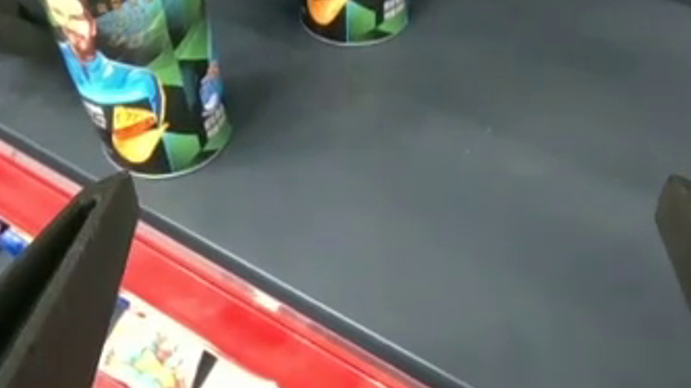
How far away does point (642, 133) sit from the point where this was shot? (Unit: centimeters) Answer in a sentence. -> In camera coordinates, point (642, 133) has a depth of 34.4 centimeters.
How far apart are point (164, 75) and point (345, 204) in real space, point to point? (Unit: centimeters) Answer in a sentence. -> The direct distance between point (164, 75) and point (345, 204) works out to 9.8 centimeters.
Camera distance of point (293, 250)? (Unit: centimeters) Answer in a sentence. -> The camera is separated from point (293, 250) by 30.1 centimeters.
